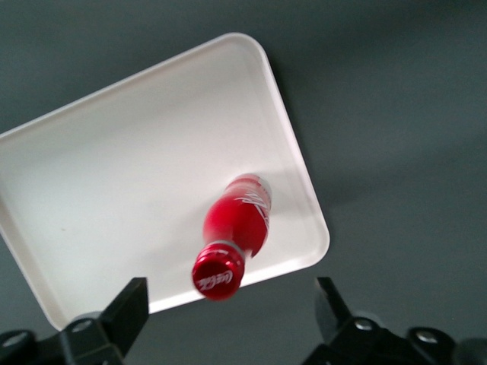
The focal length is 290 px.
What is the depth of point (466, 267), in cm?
31.4
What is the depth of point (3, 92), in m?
0.307
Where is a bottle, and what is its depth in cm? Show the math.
Pixel: (236, 226)
Edges: (204, 222), (259, 250)
Span in pixels = sqrt((259 - 204)^2 + (250 - 222)^2) = 62 px
Actual span: about 4.3 cm
Depth = focal length * actual span / span in pixels = 290 * 4.3 / 62 = 20.1 cm
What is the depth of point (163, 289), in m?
0.339
